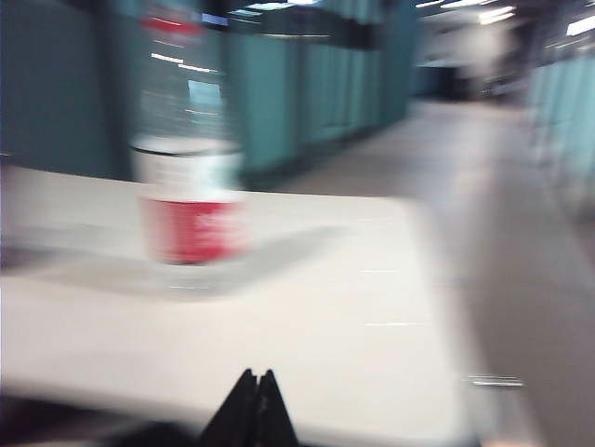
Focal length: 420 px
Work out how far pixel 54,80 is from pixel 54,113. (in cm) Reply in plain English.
Around 12 cm.
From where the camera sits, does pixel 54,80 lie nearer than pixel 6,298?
no
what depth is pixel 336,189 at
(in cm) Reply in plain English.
Around 335 cm.
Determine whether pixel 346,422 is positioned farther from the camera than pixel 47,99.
no
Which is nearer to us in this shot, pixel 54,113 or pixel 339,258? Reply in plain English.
Pixel 339,258, I think.
